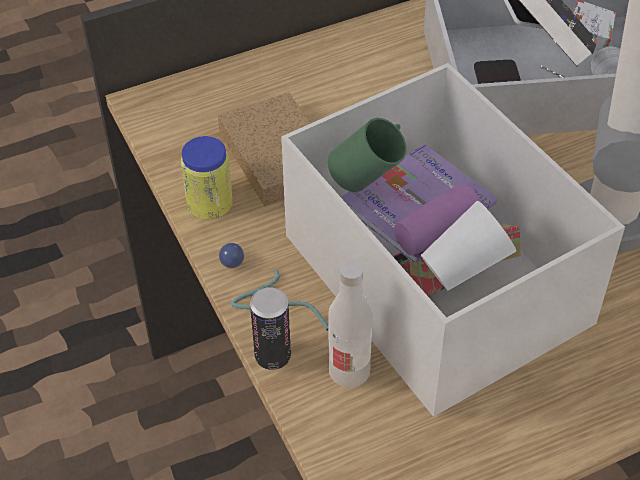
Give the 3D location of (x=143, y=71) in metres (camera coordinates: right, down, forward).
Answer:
(-0.318, -0.303, 2.045)

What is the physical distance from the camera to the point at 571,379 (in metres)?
1.635

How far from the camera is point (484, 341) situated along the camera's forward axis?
1526 millimetres

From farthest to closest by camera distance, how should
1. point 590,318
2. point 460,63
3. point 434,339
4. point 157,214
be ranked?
1. point 157,214
2. point 460,63
3. point 590,318
4. point 434,339

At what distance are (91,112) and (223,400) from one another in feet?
3.455

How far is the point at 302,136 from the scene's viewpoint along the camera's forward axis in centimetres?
166.6

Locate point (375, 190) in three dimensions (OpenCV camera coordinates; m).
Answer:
(0.082, -0.073, 1.677)

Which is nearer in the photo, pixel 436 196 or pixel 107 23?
pixel 436 196

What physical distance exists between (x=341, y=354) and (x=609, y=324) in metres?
0.423

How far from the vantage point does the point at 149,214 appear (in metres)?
2.314

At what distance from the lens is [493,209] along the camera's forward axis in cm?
180.8

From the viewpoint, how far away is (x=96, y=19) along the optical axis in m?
1.921

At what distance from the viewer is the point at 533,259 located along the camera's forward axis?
5.792ft

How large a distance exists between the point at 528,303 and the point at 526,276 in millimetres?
60

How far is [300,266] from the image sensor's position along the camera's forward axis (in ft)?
5.826

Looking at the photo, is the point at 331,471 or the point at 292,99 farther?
the point at 292,99

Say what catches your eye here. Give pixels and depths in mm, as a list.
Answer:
- can (270, 328): 1568 mm
- cup (468, 247): 1509 mm

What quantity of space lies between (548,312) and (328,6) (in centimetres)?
83.0
